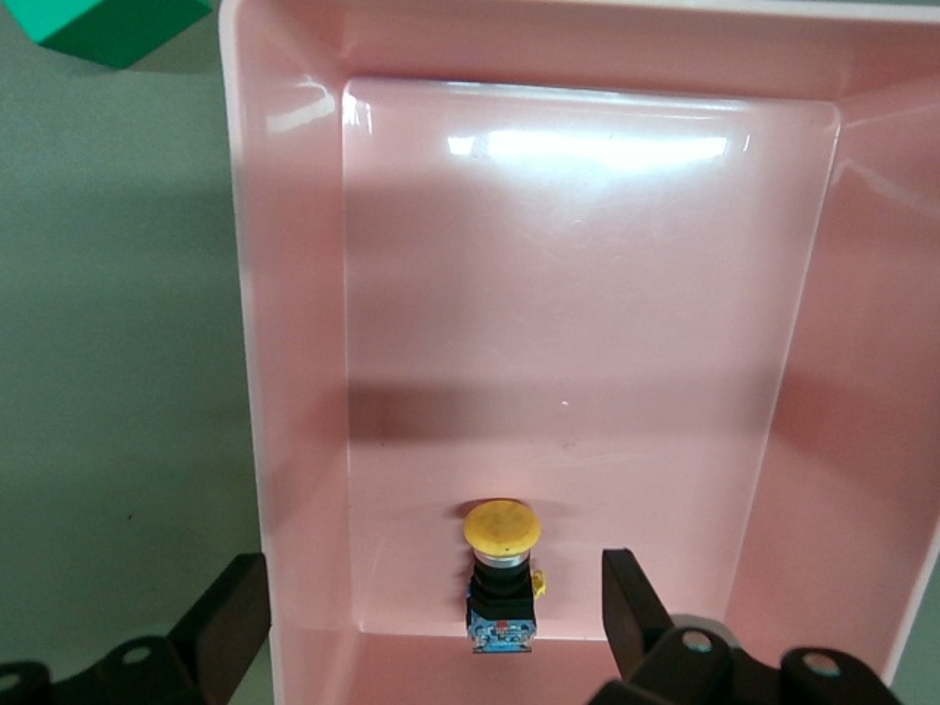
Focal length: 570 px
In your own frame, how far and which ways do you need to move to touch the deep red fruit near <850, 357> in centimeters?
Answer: No deep red fruit in this image.
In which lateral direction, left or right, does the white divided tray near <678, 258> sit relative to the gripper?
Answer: White divided tray not found.
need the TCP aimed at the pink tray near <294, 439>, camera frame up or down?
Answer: Up.
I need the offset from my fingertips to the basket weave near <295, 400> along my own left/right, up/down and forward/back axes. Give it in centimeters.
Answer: Not visible.
